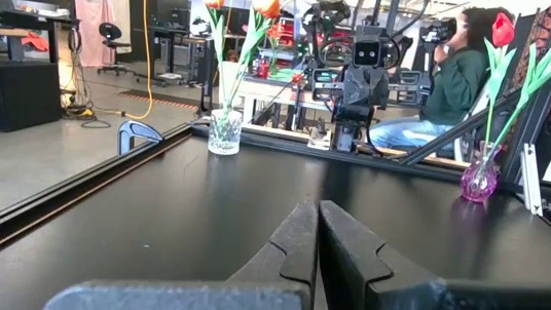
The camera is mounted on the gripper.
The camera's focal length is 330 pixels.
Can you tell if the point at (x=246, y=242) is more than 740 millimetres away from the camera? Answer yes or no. no
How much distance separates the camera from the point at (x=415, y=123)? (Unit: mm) Its depth is about 2044 millimetres.
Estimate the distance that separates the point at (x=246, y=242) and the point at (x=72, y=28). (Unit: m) approx 4.600 metres
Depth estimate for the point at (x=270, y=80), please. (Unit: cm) It's roughly 195.6 centimetres from the lens.
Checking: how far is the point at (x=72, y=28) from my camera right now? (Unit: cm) It's 401.7 centimetres away.
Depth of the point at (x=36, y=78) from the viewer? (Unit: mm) The depth is 3292 millimetres.
